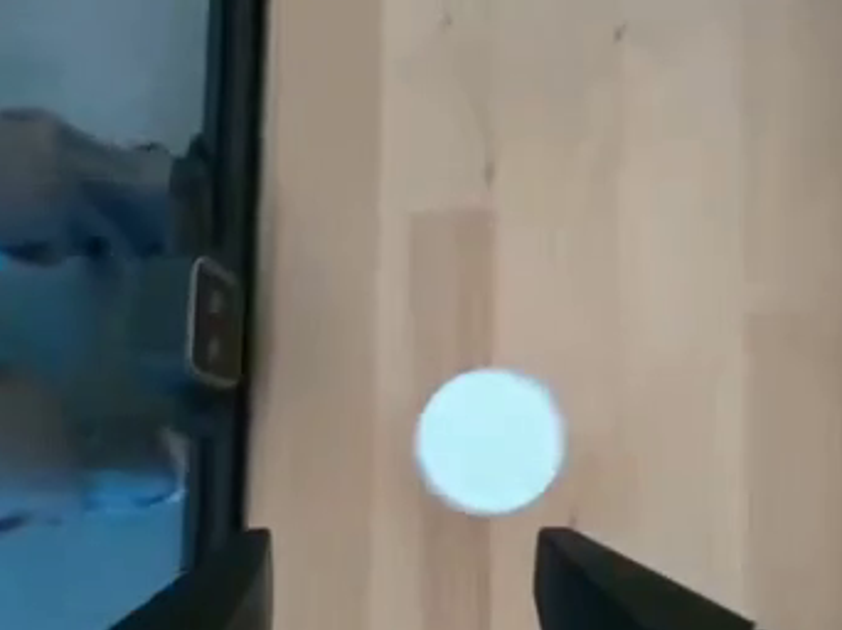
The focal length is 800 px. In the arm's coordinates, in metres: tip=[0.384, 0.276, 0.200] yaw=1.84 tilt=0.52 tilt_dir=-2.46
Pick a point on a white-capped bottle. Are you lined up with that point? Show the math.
White-capped bottle: pixel (491, 441)
Spot straight below the gripper: (489, 528)
Offset right in the picture ≈ 0.004 m
Offset up in the picture ≈ 0.028 m
Picture right, in the arm's axes = (cos(yaw), sin(yaw)) = (cos(1.84), sin(1.84)) = (-0.266, 0.964)
Picture up, in the arm's axes = (-sin(yaw), cos(yaw)) = (-0.964, -0.266)
Move = offset right × picture right + offset up × picture up = 0.004 × (-0.266, 0.964) + 0.028 × (-0.964, -0.266) = (-0.028, -0.004) m
Target = tip + move = (0.384, 0.276) + (-0.028, -0.004) = (0.356, 0.272) m
Distance to move = √((-0.028)² + (-0.004)²) = 0.028 m
Lined up (within 0.02 m)? 0.028 ≥ 0.02, so no
